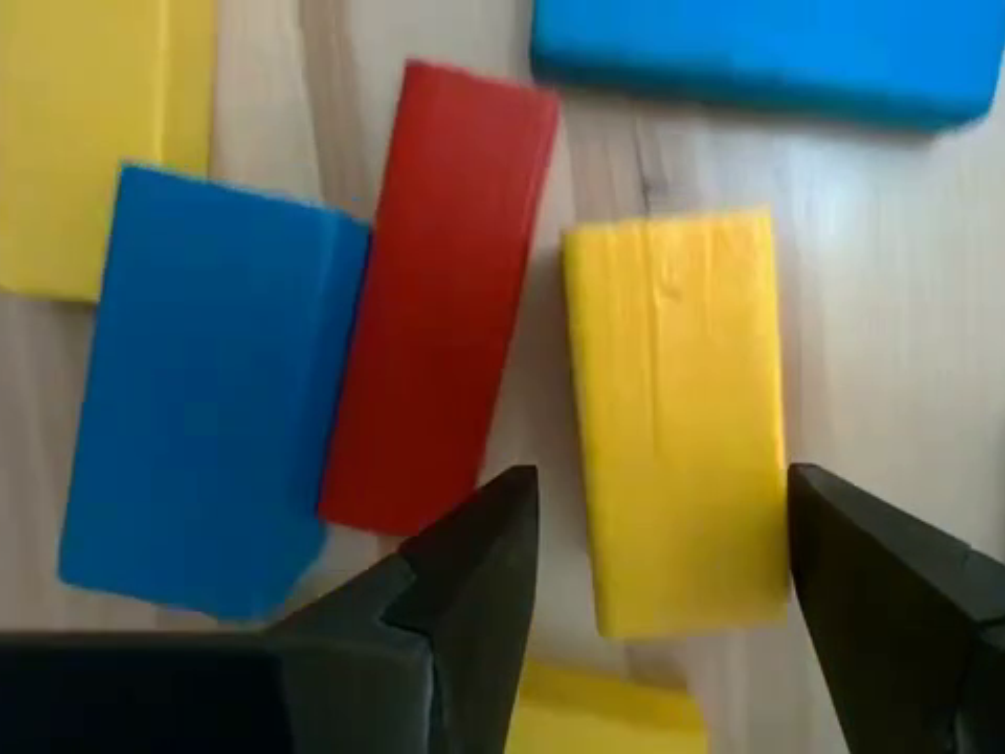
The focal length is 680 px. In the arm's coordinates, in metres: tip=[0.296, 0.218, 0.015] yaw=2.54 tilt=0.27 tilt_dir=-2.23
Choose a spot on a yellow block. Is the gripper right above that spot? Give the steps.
Yellow block: pixel (675, 415)
Going straight down, the gripper lands at: (662, 498)
Error right in the image: about 0.001 m
Error up in the image: about 0.015 m
Image right, in the arm's axes = (cos(yaw), sin(yaw)) = (cos(2.54), sin(2.54)) = (-0.824, 0.566)
Image up, in the arm's axes = (-sin(yaw), cos(yaw)) = (-0.566, -0.824)
Move = error right * image right + error up * image up = 0.001 * (-0.824, 0.566) + 0.015 * (-0.566, -0.824) = (-0.009, -0.012) m
New position = tip + move = (0.296, 0.218) + (-0.009, -0.012) = (0.287, 0.206) m
Length of the move = sqrt((-0.009)^2 + (-0.012)^2) = 0.015 m
Lined up (within 0.02 m)? 0.015 < 0.02, so yes
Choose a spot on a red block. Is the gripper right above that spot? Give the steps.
Red block: pixel (436, 290)
Going straight down, the gripper lands at: (662, 498)
Error right in the image: about -0.035 m
Error up in the image: about 0.033 m
Image right, in the arm's axes = (cos(yaw), sin(yaw)) = (cos(2.54), sin(2.54)) = (-0.824, 0.566)
Image up, in the arm's axes = (-sin(yaw), cos(yaw)) = (-0.566, -0.824)
Move = error right * image right + error up * image up = -0.035 * (-0.824, 0.566) + 0.033 * (-0.566, -0.824) = (0.010, -0.047) m
New position = tip + move = (0.296, 0.218) + (0.010, -0.047) = (0.306, 0.171) m
Length of the move = sqrt(0.010^2 + (-0.047)^2) = 0.048 m
Lined up (within 0.02 m)? 0.048 >= 0.02, so no
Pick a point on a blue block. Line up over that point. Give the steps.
Blue block: pixel (199, 392)
Going straight down, the gripper lands at: (662, 498)
Error right in the image: about -0.064 m
Error up in the image: about 0.018 m
Image right, in the arm's axes = (cos(yaw), sin(yaw)) = (cos(2.54), sin(2.54)) = (-0.824, 0.566)
Image up, in the arm's axes = (-sin(yaw), cos(yaw)) = (-0.566, -0.824)
Move = error right * image right + error up * image up = -0.064 * (-0.824, 0.566) + 0.018 * (-0.566, -0.824) = (0.043, -0.051) m
New position = tip + move = (0.296, 0.218) + (0.043, -0.051) = (0.339, 0.167) m
Length of the move = sqrt(0.043^2 + (-0.051)^2) = 0.067 m
Lined up before the move (within 0.02 m)? 0.067 >= 0.02, so no
